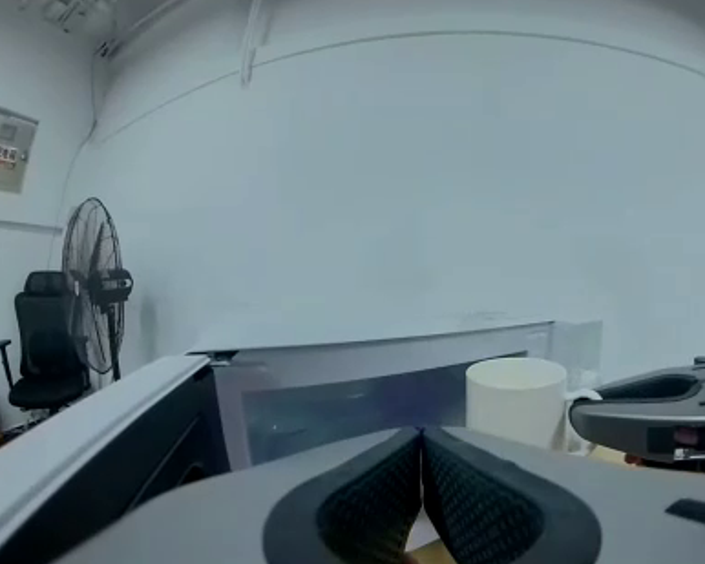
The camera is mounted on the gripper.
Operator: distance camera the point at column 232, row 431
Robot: About 16.9 centimetres
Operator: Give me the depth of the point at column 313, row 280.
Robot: About 103.8 centimetres
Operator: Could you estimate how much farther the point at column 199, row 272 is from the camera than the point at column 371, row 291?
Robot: About 25.4 centimetres
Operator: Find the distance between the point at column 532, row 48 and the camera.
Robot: About 78.9 centimetres
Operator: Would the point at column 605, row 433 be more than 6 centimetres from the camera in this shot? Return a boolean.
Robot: True
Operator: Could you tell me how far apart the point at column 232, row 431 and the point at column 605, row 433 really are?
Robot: About 24.2 centimetres
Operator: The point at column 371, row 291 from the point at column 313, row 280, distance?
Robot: About 22.7 centimetres
